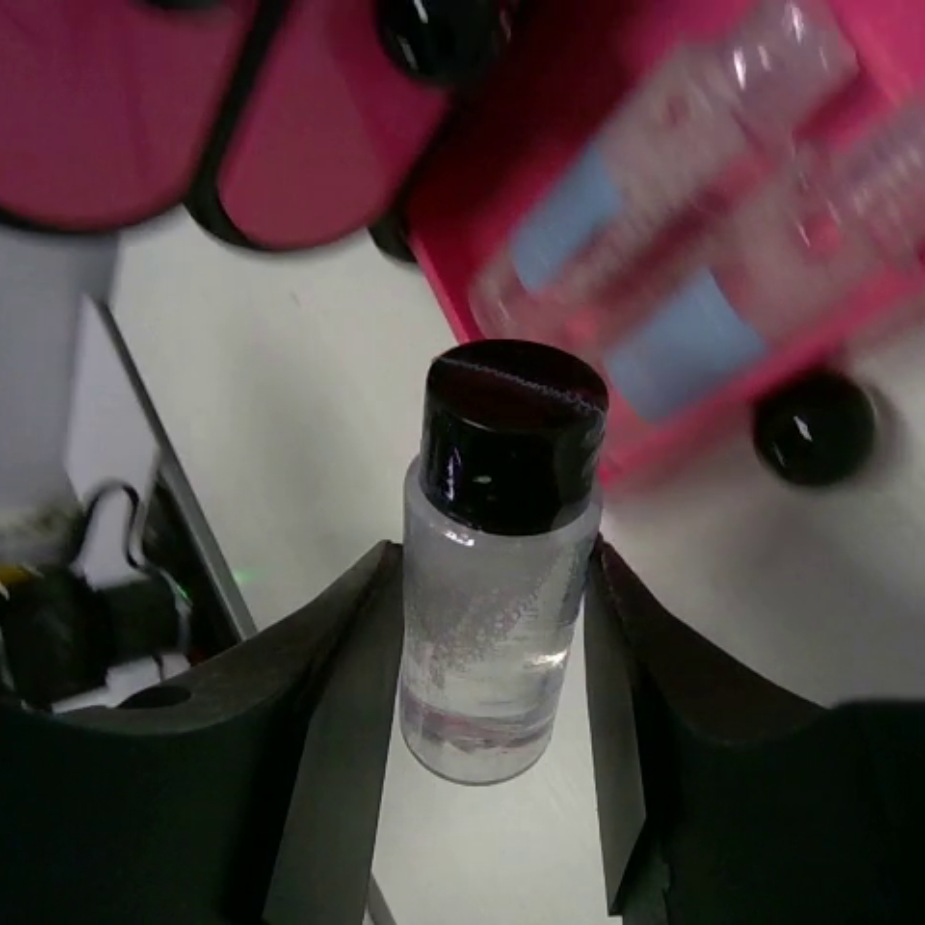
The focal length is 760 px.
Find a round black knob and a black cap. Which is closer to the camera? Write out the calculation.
Round black knob: pixel (814, 428), depth ≈ 17.6 cm
Black cap: pixel (515, 409), depth ≈ 11.3 cm
Comparison: 11.3 < 17.6
Closer to the camera: black cap
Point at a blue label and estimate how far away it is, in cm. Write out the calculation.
Location: (694, 345)
Edges: (654, 318), (710, 389)
Size in pixels = √((710 - 654)² + (389 - 318)²) = 90 px
Actual size ≈ 2.2 cm
Distance from the camera = focal length × actual size / size in pixels = 760 × 2.2 / 90 = 18.6 cm
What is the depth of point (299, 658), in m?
0.087
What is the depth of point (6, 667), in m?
0.450
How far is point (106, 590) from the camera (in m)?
0.517
